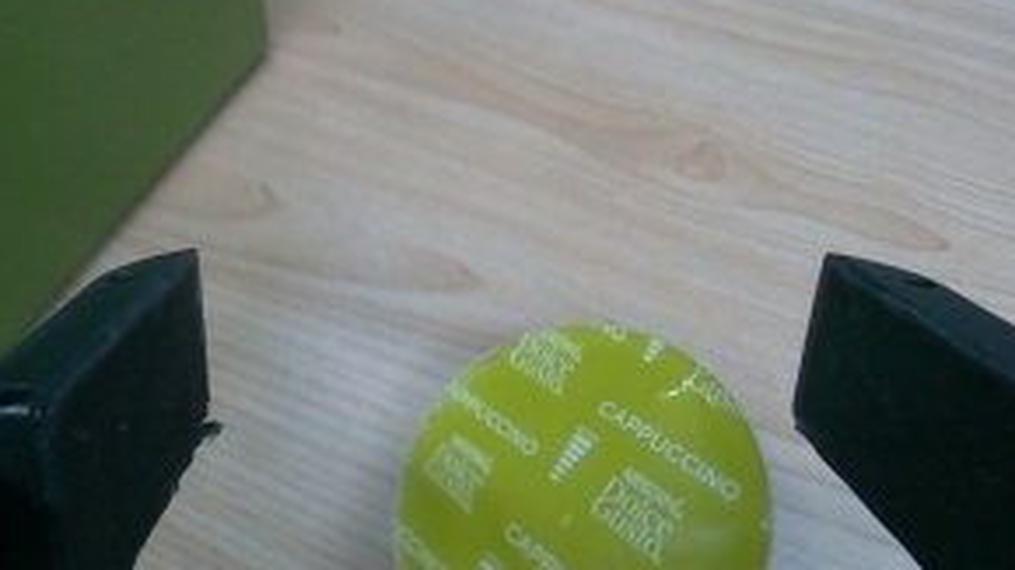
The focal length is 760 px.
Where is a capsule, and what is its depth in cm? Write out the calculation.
Position in the image: (582, 491)
Edge pixels: (400, 503), (768, 503)
Span in pixels = 768 - 400 = 368 px
Physical span: about 5.5 cm
Depth = focal length * physical span / span in pixels = 760 * 5.5 / 368 = 11.4 cm
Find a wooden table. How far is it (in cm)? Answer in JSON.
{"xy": [806, 141], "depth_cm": 19.8}
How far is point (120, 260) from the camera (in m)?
0.167
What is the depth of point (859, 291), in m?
0.084
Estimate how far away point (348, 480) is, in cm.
13.9
